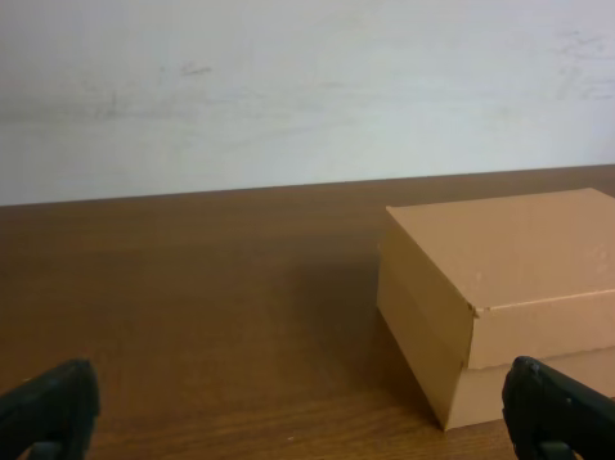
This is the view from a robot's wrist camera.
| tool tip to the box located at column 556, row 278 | 214 millimetres |
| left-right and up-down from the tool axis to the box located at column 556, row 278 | right by 150 millimetres, then down by 62 millimetres |
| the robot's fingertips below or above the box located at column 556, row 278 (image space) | below |
